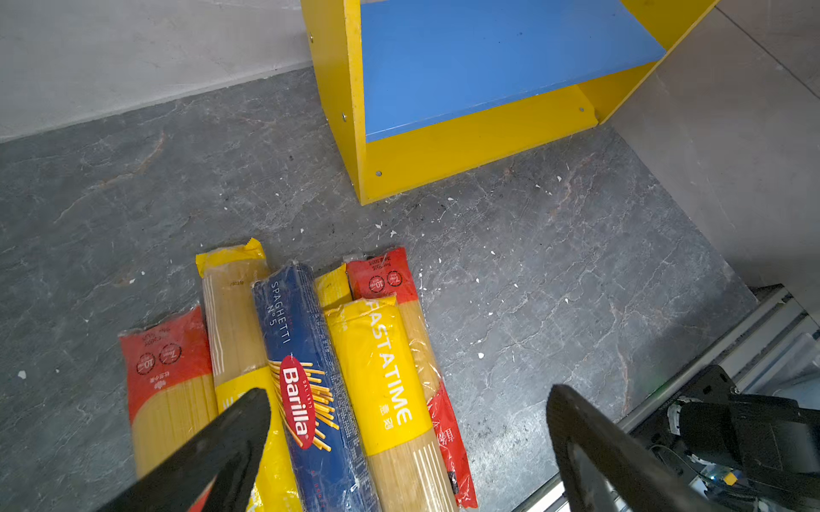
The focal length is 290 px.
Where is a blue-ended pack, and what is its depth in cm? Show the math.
Position in the image: (334, 482)
Endpoints: (278, 403), (344, 385)
Apparent size = sqrt((344 - 278)^2 + (403 - 385)^2) = 68 px
Real size ≈ 6.7 cm
Distance from the camera = focal length * real size / apparent size = 290 * 6.7 / 68 = 28.6 cm
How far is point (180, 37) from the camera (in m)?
0.44
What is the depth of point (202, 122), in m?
0.47
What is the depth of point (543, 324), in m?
0.41
